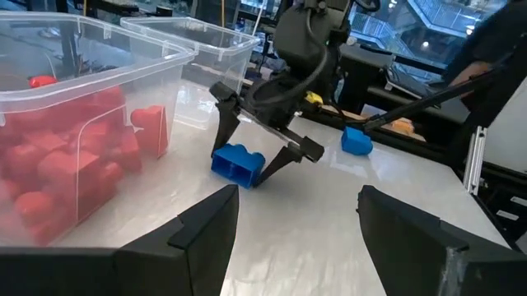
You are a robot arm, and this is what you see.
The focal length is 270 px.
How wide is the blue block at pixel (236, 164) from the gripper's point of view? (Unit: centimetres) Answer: about 6.9 cm
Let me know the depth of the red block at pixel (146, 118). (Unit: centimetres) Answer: about 31.4 cm
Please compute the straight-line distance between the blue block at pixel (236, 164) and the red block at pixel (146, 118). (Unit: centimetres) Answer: about 12.3 cm
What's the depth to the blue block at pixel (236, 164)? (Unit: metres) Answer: about 0.357 m
